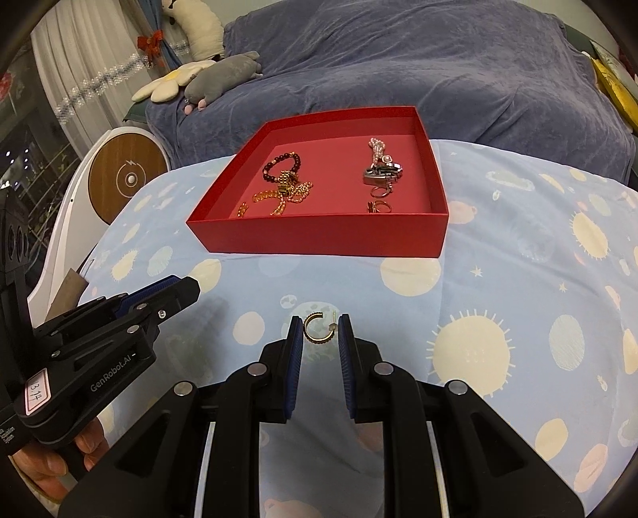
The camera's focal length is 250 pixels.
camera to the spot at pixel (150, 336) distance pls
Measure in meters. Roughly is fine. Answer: ~0.10m
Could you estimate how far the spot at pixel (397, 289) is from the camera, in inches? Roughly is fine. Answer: ~7in
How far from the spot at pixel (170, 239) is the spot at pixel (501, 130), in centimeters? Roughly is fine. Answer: ~88cm
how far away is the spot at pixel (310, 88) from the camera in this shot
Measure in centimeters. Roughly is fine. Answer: ~69cm
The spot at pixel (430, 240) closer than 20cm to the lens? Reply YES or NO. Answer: YES
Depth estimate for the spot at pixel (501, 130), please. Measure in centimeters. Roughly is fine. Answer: ~52cm
